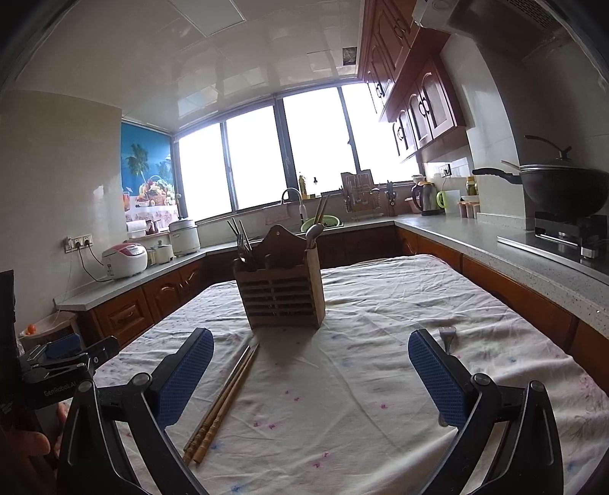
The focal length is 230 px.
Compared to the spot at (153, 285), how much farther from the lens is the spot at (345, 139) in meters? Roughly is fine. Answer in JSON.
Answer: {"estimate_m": 0.96}
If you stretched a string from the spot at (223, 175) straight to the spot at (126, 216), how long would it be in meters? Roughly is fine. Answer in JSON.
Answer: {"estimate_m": 1.15}
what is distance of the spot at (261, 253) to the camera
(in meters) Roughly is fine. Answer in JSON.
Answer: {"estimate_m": 0.46}
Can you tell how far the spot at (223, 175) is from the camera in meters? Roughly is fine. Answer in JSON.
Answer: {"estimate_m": 2.34}
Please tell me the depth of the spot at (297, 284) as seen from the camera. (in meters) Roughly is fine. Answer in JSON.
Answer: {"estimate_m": 0.39}
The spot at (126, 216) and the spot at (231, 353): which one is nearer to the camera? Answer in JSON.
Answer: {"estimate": "spot at (231, 353)"}
